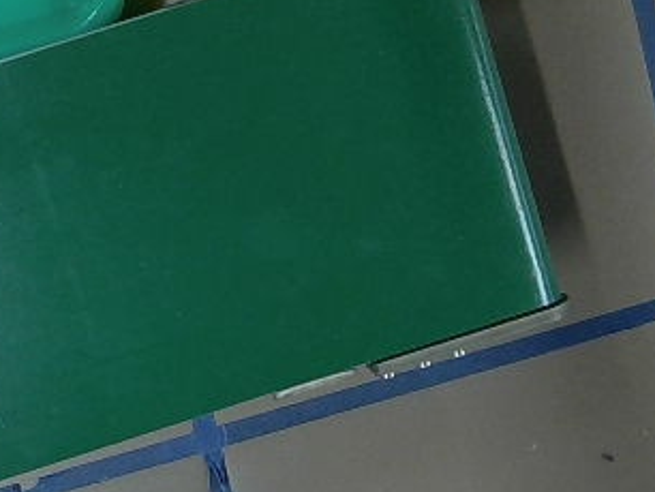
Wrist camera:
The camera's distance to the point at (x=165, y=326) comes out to 14 inches.
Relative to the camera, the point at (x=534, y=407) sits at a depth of 19 inches.
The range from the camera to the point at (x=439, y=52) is 15 inches.
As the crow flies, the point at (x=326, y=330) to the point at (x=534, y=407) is 6 inches.
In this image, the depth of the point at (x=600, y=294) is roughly 19 inches.
